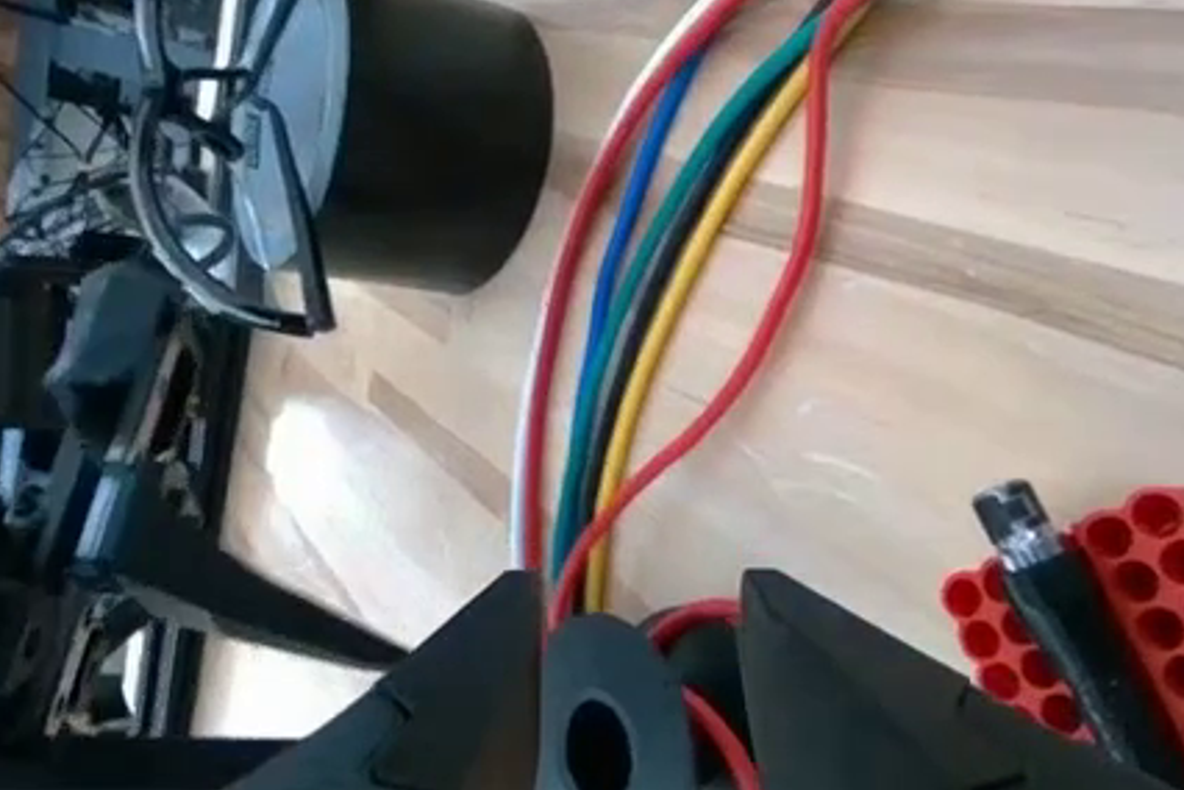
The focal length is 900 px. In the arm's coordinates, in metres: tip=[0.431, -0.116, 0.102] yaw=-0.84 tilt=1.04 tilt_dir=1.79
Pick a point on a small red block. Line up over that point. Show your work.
Small red block: at (1152, 643)
Spot straight below the gripper: (1004, 573)
Gap right in the picture ≈ 0.018 m
Gap up in the picture ≈ -0.010 m
Picture right, in the arm's axes = (cos(yaw), sin(yaw)) = (cos(-0.84), sin(-0.84)) = (0.667, -0.745)
Picture up, in the arm's axes = (-sin(yaw), cos(yaw)) = (0.745, 0.667)
Move = gap right × picture right + gap up × picture up = 0.018 × (0.667, -0.745) + (-0.010) × (0.745, 0.667) = (0.005, -0.020) m
New position = tip + move = (0.431, -0.116) + (0.005, -0.020) = (0.436, -0.136) m
Distance to move = √(0.005² + (-0.020)²) = 0.021 m
Lined up already (within 0.02 m)? 0.021 ≥ 0.02, so no
